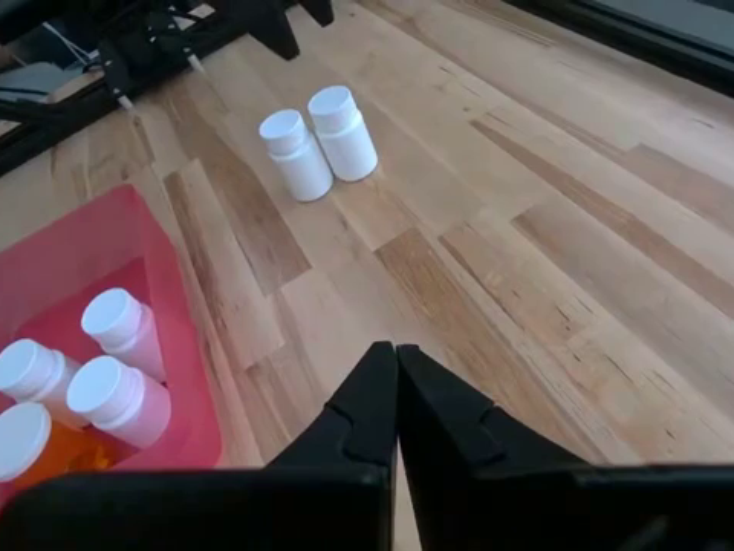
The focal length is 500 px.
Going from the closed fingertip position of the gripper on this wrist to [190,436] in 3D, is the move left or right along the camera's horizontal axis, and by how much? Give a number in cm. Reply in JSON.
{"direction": "left", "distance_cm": 10.9}

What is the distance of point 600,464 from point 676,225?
160 millimetres

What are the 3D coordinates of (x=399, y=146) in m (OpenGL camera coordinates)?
(0.029, 0.114, -0.437)

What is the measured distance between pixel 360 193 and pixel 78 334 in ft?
0.89

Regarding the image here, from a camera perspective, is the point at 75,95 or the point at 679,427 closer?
the point at 679,427

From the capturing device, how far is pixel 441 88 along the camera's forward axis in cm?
46.9

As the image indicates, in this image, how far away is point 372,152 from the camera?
41.8 cm

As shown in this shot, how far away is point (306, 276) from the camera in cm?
37.9

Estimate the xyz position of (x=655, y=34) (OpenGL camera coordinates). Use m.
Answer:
(0.233, 0.195, -0.403)

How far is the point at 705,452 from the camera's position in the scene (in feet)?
0.78

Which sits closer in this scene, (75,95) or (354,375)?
(354,375)

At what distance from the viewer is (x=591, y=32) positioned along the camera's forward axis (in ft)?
1.46

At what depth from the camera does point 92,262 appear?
0.44m

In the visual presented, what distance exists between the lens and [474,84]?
455mm

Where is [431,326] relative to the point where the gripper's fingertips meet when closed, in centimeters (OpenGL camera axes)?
(3.4, -1.4, -21.2)

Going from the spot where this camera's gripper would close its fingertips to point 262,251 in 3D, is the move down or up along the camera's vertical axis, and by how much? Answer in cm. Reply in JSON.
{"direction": "up", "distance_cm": 3.8}

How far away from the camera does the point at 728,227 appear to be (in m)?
0.30

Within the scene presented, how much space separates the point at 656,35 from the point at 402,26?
0.26 meters

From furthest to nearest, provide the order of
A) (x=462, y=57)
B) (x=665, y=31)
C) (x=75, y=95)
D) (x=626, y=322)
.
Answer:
(x=75, y=95) → (x=462, y=57) → (x=665, y=31) → (x=626, y=322)

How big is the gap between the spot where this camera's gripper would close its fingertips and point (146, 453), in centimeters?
20.6

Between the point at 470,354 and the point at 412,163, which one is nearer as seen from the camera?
the point at 470,354

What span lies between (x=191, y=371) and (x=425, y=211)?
0.20m

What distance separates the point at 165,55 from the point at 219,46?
0.07 metres

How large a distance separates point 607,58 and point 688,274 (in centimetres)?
22.6

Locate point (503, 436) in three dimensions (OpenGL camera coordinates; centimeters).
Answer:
(1.8, -2.1, -6.5)

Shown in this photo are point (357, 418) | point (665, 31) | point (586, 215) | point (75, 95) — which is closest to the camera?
point (357, 418)

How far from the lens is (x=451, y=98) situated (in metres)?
0.45
